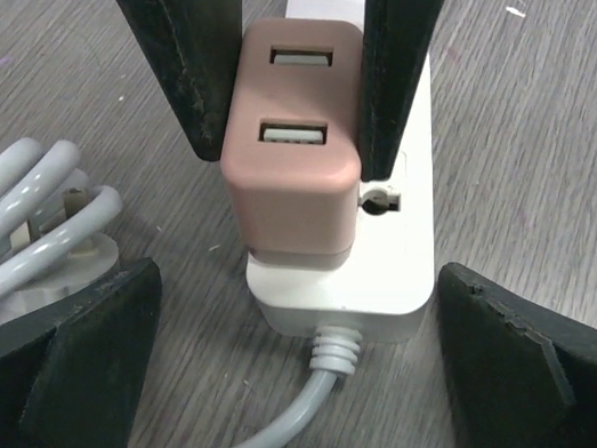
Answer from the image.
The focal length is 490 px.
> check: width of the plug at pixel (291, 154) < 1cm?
no
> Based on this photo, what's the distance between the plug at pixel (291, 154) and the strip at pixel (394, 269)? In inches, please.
2.0in
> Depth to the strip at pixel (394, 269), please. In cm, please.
12.4cm
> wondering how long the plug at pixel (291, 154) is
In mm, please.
49mm
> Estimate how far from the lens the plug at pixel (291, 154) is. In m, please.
0.084m
